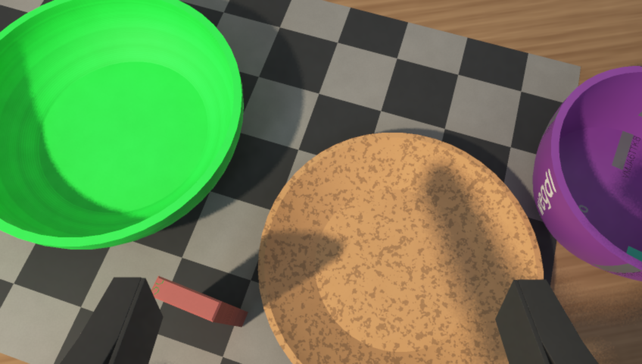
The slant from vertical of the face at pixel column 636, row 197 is 90°.
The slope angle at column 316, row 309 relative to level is 28°.
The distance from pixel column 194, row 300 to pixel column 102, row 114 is 17 centimetres.
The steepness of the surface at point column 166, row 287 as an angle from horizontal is 0°.
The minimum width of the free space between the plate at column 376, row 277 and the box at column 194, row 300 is 1 centimetre.
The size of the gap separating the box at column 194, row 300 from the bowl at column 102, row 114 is 3 centimetres.
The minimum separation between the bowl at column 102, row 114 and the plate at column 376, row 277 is 3 centimetres.
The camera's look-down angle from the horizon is 70°.
